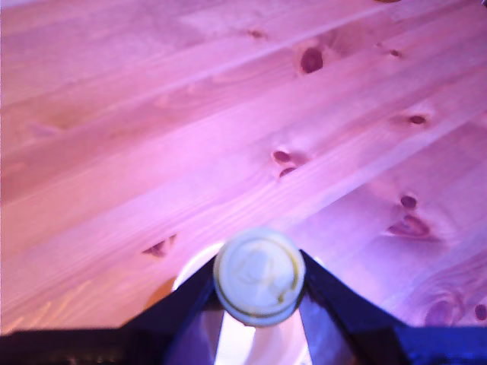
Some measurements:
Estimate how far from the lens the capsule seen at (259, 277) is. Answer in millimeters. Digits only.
106
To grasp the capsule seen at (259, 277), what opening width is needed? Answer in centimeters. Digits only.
3
